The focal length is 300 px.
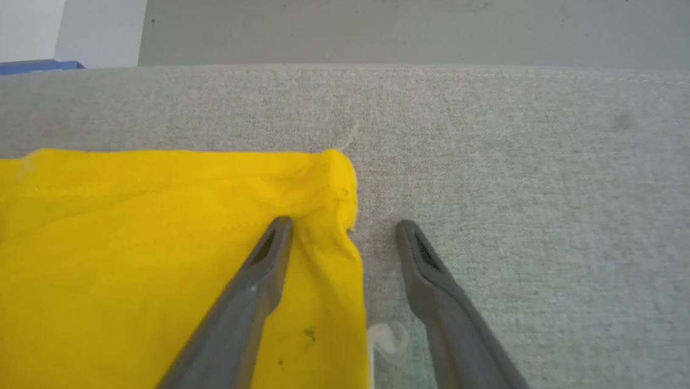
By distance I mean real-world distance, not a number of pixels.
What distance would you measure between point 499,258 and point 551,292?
18 mm

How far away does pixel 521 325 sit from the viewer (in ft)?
0.332

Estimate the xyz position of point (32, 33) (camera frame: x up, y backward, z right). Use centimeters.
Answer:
(20.1, -33.6, -39.0)

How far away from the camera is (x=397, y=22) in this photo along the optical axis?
55.9 centimetres

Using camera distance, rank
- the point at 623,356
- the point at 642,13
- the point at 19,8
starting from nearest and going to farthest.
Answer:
the point at 623,356 → the point at 19,8 → the point at 642,13

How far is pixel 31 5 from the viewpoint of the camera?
34.8cm

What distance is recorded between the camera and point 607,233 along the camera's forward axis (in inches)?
3.95

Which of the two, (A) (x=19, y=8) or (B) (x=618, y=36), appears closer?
(A) (x=19, y=8)

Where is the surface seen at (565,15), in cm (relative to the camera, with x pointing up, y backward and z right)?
(34.4, -57.6, 42.3)

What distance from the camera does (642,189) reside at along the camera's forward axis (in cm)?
10.9

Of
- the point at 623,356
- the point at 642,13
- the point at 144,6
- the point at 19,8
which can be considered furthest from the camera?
the point at 642,13

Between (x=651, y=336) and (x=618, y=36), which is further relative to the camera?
(x=618, y=36)

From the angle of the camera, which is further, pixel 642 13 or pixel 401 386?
pixel 642 13

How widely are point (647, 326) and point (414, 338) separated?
0.078 m

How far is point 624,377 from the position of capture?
0.098m

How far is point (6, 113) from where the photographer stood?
0.127 metres

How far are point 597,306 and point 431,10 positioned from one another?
23.93 inches

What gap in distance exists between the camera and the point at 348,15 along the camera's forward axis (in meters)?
0.555

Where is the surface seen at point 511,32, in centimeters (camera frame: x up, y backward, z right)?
(30.3, -56.5, 31.1)

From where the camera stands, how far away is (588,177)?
10.8 centimetres

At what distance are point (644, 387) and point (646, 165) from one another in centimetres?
7.9

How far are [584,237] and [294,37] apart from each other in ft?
1.864

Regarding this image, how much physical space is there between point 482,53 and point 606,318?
57.4 centimetres
